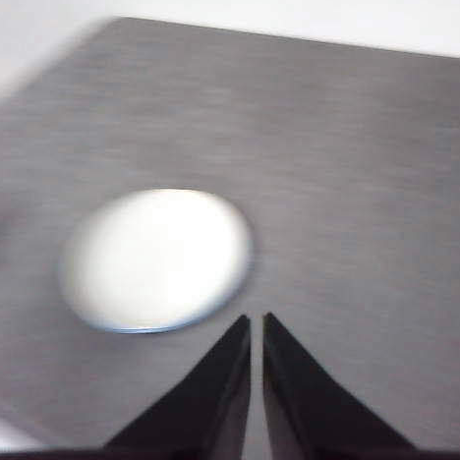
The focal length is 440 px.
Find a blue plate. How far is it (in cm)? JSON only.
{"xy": [143, 328], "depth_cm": 50.4}
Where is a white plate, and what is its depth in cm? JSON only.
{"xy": [156, 258], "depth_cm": 56.4}
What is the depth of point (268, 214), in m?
0.61
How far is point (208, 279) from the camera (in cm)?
54.3
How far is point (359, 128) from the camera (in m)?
0.69
